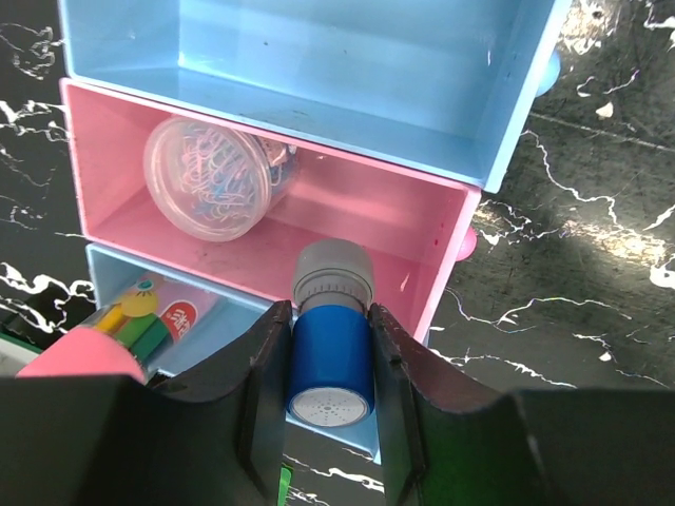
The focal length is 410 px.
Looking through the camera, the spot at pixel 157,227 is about 20.5 centimeters away.
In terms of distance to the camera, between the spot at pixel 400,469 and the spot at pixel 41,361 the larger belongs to the spot at pixel 41,361.
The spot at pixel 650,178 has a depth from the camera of 18.7 centimeters.
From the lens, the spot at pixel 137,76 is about 17.3 centimeters away.
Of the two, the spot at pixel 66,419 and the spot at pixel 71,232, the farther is the spot at pixel 71,232.
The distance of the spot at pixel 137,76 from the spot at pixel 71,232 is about 17.8 centimeters.
